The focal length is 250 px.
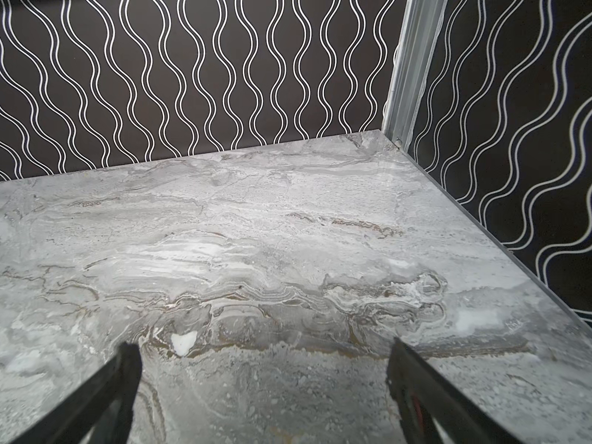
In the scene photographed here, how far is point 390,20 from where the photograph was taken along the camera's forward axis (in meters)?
0.39

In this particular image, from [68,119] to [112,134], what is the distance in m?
0.07

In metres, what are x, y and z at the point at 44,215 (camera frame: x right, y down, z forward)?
(-0.347, -0.009, 0.304)

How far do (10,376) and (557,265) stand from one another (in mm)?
489

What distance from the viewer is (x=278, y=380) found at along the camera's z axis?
17.4cm

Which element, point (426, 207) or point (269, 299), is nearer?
point (269, 299)

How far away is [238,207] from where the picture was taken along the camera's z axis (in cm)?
30.7

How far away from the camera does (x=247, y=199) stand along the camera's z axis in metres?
0.32

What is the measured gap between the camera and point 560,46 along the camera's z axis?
24.1 centimetres

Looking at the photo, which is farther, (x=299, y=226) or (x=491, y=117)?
(x=491, y=117)

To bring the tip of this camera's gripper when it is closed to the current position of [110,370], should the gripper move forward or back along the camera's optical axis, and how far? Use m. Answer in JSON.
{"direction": "back", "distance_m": 0.024}

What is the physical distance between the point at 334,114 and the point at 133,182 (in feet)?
1.16

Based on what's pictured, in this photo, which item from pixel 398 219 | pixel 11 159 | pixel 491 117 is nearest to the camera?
pixel 398 219

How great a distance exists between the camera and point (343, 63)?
409 millimetres

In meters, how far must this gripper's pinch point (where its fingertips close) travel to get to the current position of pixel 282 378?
0.10

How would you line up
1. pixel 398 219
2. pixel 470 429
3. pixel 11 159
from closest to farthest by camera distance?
pixel 470 429
pixel 398 219
pixel 11 159

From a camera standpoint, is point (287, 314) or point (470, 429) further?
point (287, 314)

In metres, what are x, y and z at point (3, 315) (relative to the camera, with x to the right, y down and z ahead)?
(-0.273, 0.082, 0.204)

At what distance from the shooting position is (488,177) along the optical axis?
13.11 inches

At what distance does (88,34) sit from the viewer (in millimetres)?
321

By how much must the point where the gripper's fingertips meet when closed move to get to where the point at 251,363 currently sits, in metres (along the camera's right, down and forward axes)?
(-0.021, 0.049, 0.087)

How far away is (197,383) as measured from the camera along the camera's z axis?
0.17 m

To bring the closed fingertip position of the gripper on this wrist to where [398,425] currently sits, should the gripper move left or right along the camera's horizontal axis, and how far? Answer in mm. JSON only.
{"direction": "right", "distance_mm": 72}

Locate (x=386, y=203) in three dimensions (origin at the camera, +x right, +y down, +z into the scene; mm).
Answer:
(104, -21, 304)

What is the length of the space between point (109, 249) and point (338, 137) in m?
0.37

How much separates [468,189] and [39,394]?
19.39 inches

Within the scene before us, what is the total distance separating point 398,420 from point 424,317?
2.89 inches
